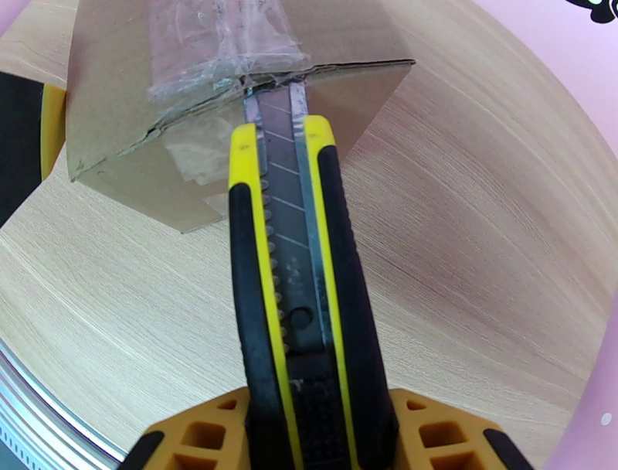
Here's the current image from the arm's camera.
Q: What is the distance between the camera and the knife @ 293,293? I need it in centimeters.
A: Maybe 7.7 centimeters.
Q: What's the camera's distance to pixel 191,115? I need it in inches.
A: 3.4 inches from the camera.
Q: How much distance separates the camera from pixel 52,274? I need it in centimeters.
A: Maybe 21.4 centimeters.
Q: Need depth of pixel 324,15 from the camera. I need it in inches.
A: Depth: 3.8 inches.
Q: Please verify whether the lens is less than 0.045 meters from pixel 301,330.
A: no
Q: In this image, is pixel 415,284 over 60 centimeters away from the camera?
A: no
